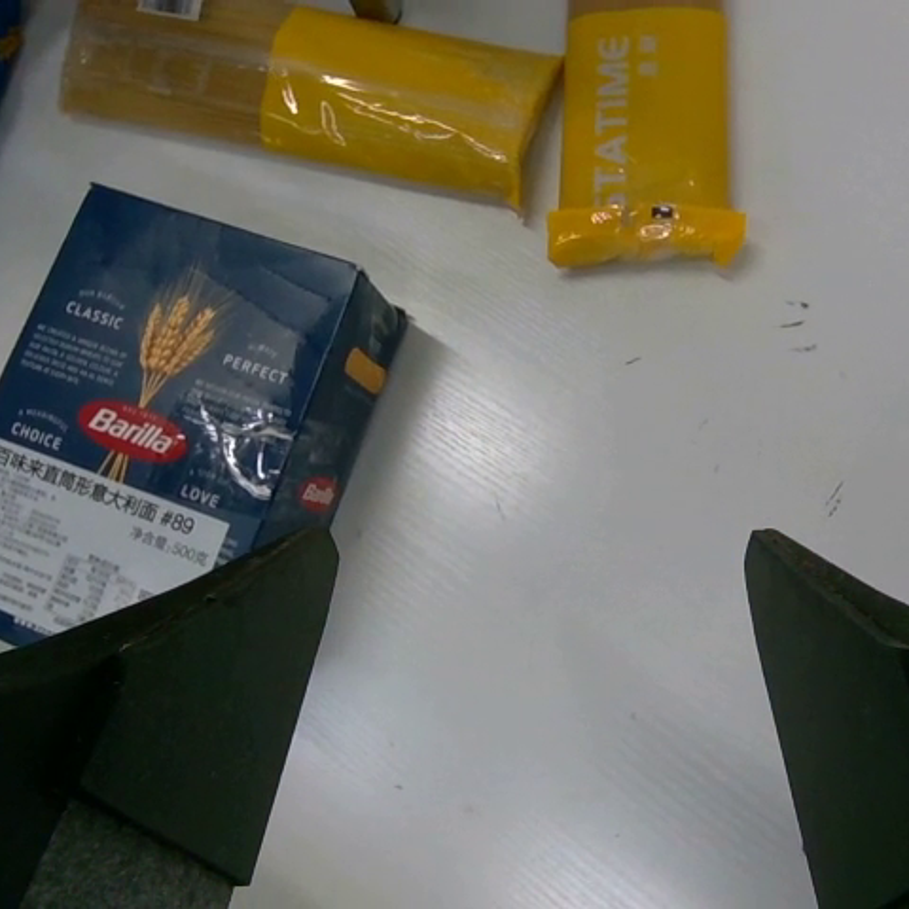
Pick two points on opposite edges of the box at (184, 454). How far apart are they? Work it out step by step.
True size ≈ 15.0 cm
Opposite edges: (3, 379), (331, 516)
Size in pixels = √((331 - 3)² + (516 - 379)²) = 355 px
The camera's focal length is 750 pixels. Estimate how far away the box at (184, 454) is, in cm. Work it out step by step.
Distance = focal length · true size / size in pixels = 750 · 15.0 / 355 = 31.7 cm
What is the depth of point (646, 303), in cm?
37.4
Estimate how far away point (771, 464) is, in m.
0.357
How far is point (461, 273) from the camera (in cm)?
38.4
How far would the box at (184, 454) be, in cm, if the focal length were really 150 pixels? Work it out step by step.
Distance = focal length · true size / size in pixels = 150 · 15.0 / 355 = 6.3 cm
